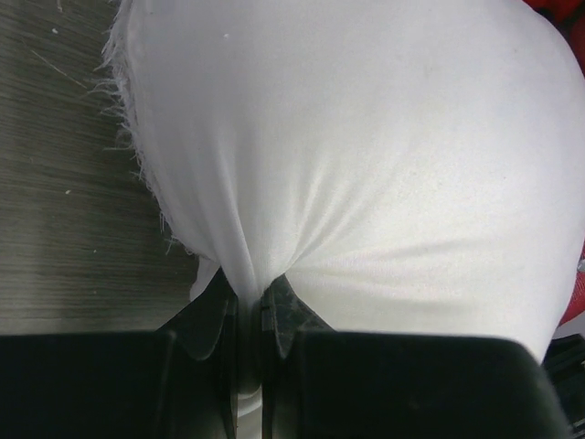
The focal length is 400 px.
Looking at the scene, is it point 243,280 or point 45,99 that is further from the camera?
point 45,99

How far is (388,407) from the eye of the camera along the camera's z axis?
0.031 m

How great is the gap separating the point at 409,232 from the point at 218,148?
0.335 feet

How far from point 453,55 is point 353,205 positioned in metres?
0.114

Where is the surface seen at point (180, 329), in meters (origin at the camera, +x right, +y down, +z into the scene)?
(-0.023, 0.023, 0.080)

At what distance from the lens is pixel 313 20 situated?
0.174 m

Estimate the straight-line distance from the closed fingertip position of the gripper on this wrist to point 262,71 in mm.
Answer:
78

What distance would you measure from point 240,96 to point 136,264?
0.190 m

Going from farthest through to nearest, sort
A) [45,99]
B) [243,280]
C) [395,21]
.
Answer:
[45,99] > [395,21] > [243,280]

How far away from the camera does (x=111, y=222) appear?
0.273 meters

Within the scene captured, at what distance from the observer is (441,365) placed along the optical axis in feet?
0.110

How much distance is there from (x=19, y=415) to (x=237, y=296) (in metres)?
0.077

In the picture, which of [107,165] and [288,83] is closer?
[288,83]

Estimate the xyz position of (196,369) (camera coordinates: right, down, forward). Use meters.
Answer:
(-0.011, 0.017, 0.042)

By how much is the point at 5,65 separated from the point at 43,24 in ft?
0.115

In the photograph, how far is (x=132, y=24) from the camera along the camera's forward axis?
0.144m

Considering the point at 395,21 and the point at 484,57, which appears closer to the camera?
the point at 395,21

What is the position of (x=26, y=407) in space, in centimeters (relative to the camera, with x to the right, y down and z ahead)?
(-2.0, 1.4, 2.8)

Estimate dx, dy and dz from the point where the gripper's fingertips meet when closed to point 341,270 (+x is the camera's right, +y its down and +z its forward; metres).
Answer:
(0.037, 0.002, 0.019)

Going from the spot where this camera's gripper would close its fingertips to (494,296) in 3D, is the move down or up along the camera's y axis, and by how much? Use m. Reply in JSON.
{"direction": "down", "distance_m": 0.026}

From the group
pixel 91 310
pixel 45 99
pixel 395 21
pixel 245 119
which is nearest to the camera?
pixel 245 119

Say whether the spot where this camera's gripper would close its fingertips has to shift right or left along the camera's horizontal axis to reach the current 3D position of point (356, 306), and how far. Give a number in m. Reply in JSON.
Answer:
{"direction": "right", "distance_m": 0.044}

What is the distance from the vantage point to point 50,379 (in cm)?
3.0

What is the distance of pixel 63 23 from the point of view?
237 millimetres

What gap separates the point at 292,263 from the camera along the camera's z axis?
141mm

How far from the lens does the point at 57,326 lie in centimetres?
25.6

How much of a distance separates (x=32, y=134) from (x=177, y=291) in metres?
0.156
